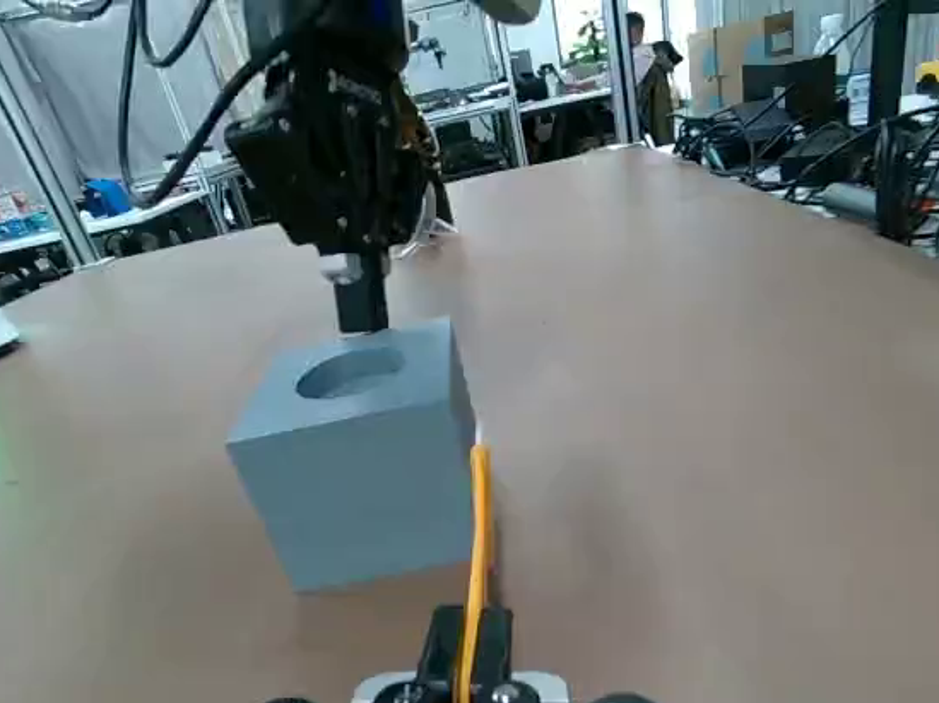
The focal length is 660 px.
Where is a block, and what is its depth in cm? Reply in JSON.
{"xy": [349, 443], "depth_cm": 25.4}
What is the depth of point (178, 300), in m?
0.884
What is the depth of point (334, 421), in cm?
24.9
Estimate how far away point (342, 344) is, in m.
0.319
